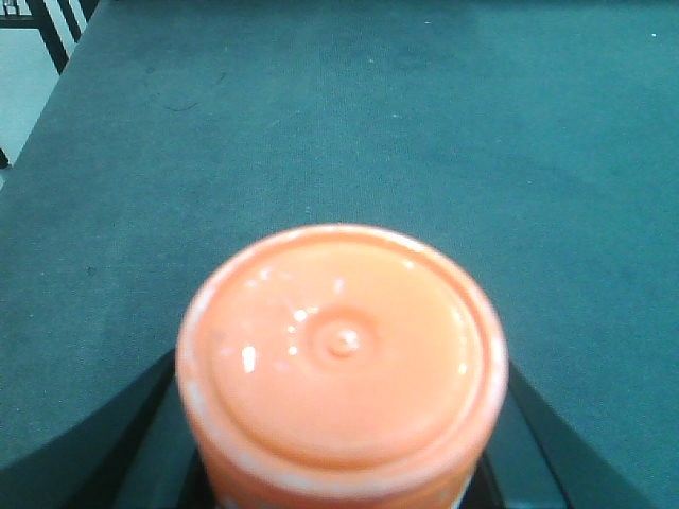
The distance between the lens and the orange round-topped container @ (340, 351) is eight centimetres.
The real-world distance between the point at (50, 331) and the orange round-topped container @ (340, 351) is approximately forty-two centimetres.
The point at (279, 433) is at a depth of seven centimetres.
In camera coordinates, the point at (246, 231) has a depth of fifty centimetres.
